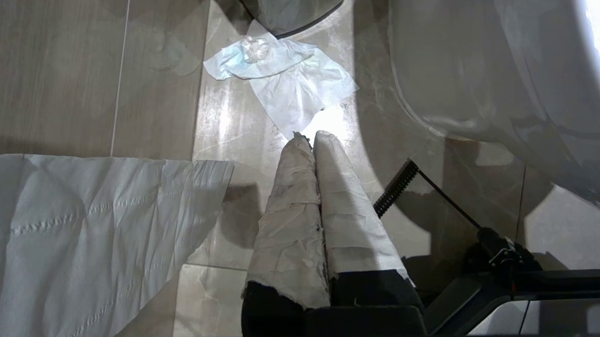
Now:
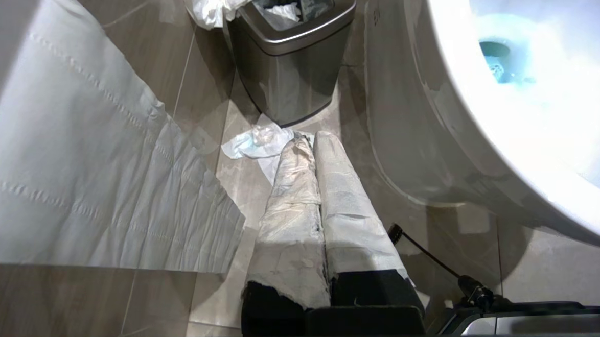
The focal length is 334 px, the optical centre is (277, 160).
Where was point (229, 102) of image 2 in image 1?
[210, 2]
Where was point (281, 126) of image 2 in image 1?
[279, 37]
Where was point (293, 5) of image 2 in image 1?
out of view
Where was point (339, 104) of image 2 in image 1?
[353, 5]
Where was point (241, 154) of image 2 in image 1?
[229, 74]
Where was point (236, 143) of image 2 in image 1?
[222, 59]
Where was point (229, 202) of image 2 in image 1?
[213, 167]
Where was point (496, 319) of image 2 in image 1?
[528, 304]
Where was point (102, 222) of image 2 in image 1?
out of view
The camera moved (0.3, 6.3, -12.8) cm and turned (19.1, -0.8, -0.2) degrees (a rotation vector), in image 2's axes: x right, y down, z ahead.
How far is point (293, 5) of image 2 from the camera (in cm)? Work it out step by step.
Match in image 1: out of view, so can't triangulate
Depth ~ 66.2 cm
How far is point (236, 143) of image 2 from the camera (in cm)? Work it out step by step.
Match in image 1: (222, 59)
Lens distortion: small
With the camera's turn undone = (222, 59) rotated by (-19.1, 0.8, 0.2) degrees = (229, 173)
Parallax in y = 173 - 143 = 30 px
Pixels from centre = 173 - 160 = 13 px
Depth = (focal length * move down - pixels from centre * move ahead) / parallax = (334 * 6.3 - 13 * (-12.8)) / 30 = (2104.2 - (-166.4)) / 30 = 2270.6 / 30 = 75.7 cm
